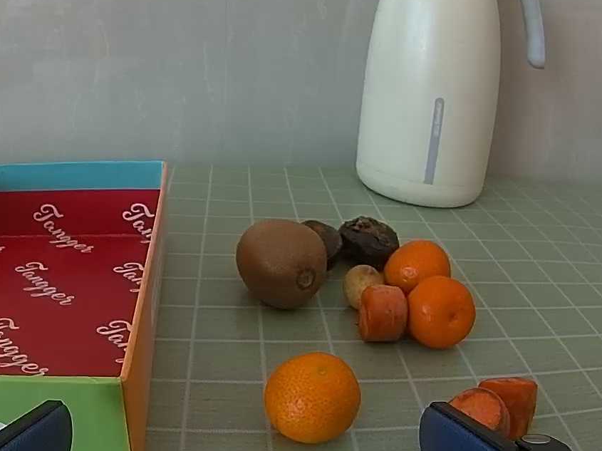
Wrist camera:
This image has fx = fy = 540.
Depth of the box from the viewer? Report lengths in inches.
About 12.5 inches.
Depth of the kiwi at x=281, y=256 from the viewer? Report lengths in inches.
About 11.6 inches.
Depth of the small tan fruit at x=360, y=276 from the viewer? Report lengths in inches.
About 12.1 inches.
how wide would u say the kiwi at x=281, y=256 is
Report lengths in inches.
About 2.0 inches.
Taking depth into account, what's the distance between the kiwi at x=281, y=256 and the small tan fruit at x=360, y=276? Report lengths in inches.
About 2.0 inches.
